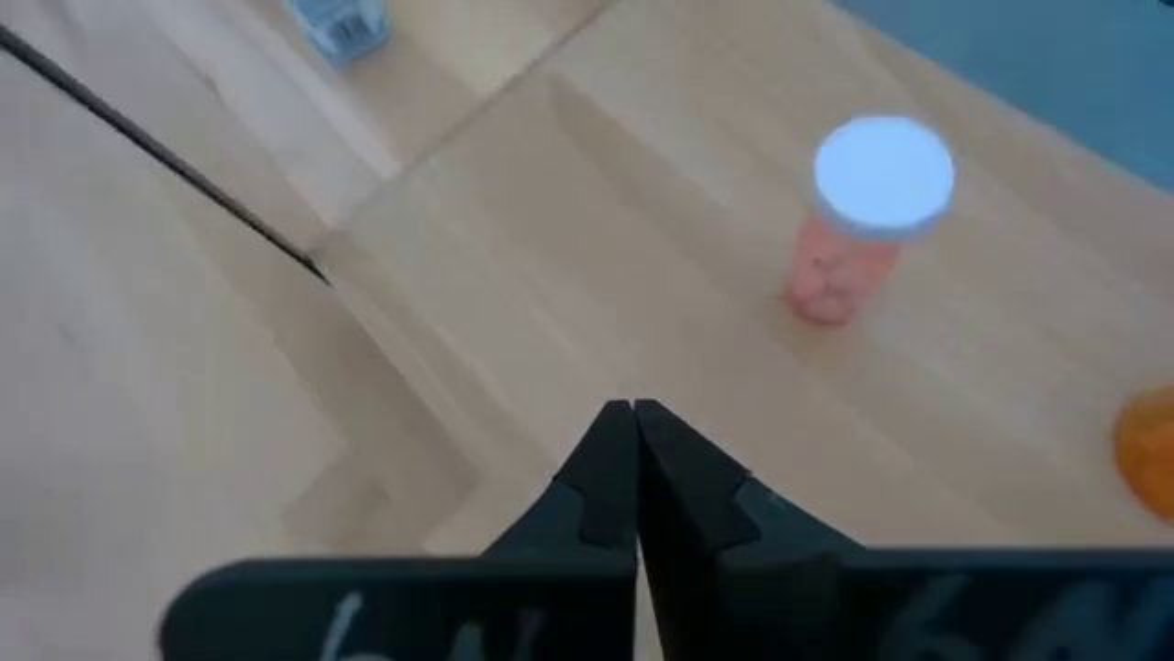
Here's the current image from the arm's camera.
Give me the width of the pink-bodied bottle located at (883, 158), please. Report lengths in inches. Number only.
0.8
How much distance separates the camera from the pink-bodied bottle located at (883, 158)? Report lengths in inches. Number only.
4.6
